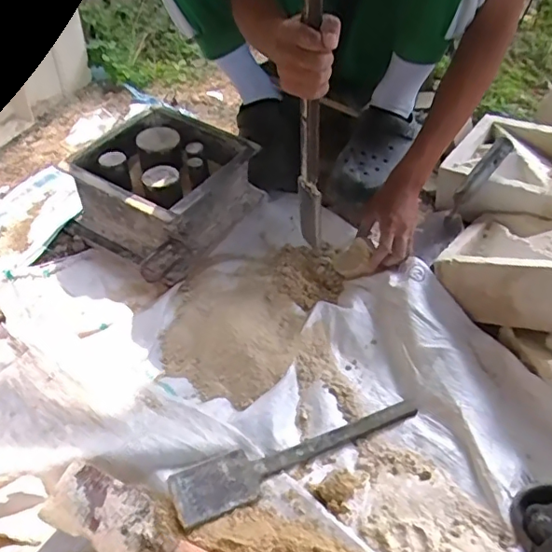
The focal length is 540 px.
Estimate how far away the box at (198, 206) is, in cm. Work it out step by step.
Edge pixels: (96, 244), (216, 126)
True span ≈ 28.7 cm
Span in the image = √((216 - 96)² + (244 - 126)²) = 168 px
Depth = focal length · true span / span in the image = 540 · 28.7 / 168 = 92.2 cm
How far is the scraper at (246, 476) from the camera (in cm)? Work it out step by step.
Edge pixels: (174, 504), (414, 403)
True span ≈ 31.8 cm
Span in the image = √((414 - 174)² + (504 - 403)²) = 260 px
Depth = focal length · true span / span in the image = 540 · 31.8 / 260 = 66.0 cm
